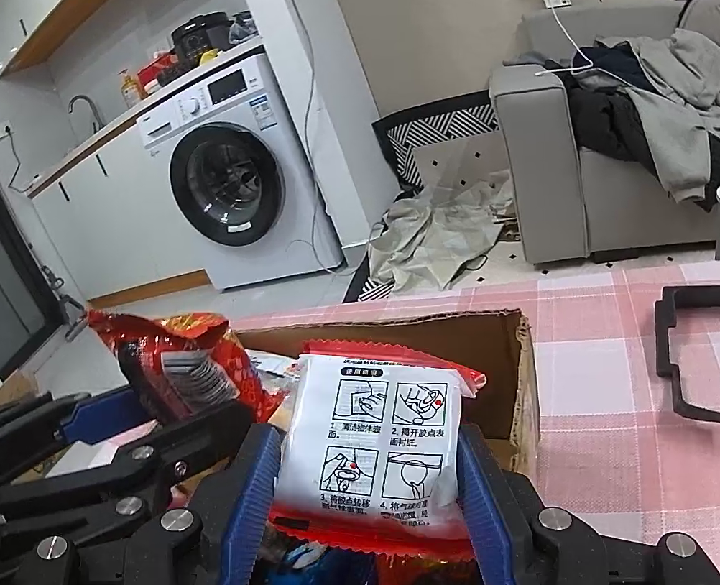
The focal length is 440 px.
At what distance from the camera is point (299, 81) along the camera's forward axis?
1.47 meters

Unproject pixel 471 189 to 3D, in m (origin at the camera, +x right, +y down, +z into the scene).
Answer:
(0.503, -0.474, 1.932)

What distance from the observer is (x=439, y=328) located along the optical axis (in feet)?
0.79

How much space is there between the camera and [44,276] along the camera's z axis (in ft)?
7.70

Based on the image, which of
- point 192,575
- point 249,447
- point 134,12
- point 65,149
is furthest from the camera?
point 65,149

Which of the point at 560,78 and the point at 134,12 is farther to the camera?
the point at 134,12

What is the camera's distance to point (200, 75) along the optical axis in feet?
5.02

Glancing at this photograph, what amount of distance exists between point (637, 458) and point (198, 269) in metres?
2.18

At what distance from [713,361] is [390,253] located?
4.992 ft

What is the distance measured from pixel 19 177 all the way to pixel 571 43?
312.9 cm

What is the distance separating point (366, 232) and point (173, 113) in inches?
37.44

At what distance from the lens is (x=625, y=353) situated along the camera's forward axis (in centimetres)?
30.7

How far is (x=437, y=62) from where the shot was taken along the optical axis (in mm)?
1762

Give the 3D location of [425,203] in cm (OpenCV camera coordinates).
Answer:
(31.0, -42.2, 204.9)

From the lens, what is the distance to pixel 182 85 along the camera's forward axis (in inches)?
61.56

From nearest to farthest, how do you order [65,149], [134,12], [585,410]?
[585,410], [134,12], [65,149]

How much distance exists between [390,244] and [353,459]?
1728 mm

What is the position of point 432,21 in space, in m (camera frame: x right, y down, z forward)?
(0.311, -1.201, 1.659)

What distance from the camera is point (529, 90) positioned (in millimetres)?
1032

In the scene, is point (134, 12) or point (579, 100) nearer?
point (579, 100)

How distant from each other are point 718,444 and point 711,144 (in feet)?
3.64

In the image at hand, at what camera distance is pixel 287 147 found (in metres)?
1.57

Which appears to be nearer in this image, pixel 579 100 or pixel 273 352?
pixel 273 352
